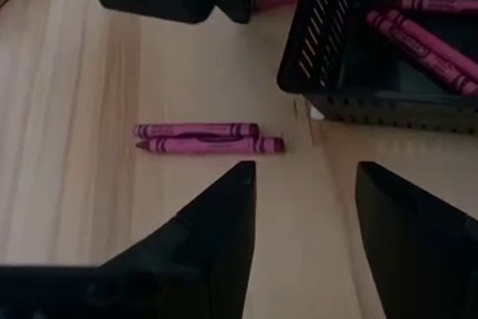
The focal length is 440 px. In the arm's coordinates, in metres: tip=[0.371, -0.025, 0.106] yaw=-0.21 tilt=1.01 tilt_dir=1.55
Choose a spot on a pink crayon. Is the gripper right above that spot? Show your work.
Pink crayon: at (248, 145)
Going straight down, the gripper lands at: (362, 287)
Gap right in the image ≈ -0.053 m
Gap up in the image ≈ 0.076 m
Image right, in the arm's axes = (cos(yaw), sin(yaw)) = (cos(-0.21), sin(-0.21)) = (0.978, -0.208)
Image up, in the arm's axes = (-sin(yaw), cos(yaw)) = (0.208, 0.978)
Move = gap right · image right + gap up · image up = -0.053 · (0.978, -0.208) + 0.076 · (0.208, 0.978) = (-0.036, 0.085) m
New position = tip + move = (0.371, -0.025) + (-0.036, 0.085) = (0.335, 0.060) m
Length of the move = √((-0.036)² + 0.085²) = 0.092 m
Lined up (within 0.02 m)? 0.092 ≥ 0.02, so no
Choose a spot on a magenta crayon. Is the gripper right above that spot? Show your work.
Magenta crayon: at (465, 65)
Going straight down, the gripper lands at: (362, 287)
Gap right in the image ≈ 0.067 m
Gap up in the image ≈ 0.103 m
Image right, in the arm's axes = (cos(yaw), sin(yaw)) = (cos(-0.21), sin(-0.21)) = (0.978, -0.208)
Image up, in the arm's axes = (-sin(yaw), cos(yaw)) = (0.208, 0.978)
Move = gap right · image right + gap up · image up = 0.067 · (0.978, -0.208) + 0.103 · (0.208, 0.978) = (0.087, 0.087) m
New position = tip + move = (0.371, -0.025) + (0.087, 0.087) = (0.458, 0.062) m
Length of the move = √(0.087² + 0.087²) = 0.123 m
Lined up (within 0.02 m)? 0.123 ≥ 0.02, so no
